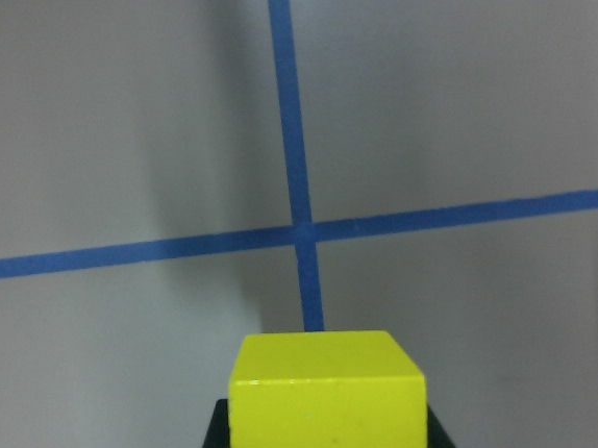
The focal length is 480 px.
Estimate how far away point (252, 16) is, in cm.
22.9
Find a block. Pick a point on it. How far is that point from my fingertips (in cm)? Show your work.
Where the fingertips would meet: at (320, 425), depth ≈ 16.0 cm
Block: at (327, 406), depth ≈ 12.0 cm
Forward = object depth - fingertip depth = 12.0 - 16.0 = -4.0 cm
Right of the fingertips ≈ -0.1 cm
Down from the fingertips ≈ -1.9 cm
Straight-line distance = sqrt(forward^2 + right^2 + down^2) = sqrt((-4.0)^2 + (-0.1)^2 + (-1.9)^2) = 4.4 cm
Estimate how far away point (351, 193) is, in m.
0.236
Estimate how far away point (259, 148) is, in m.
0.235
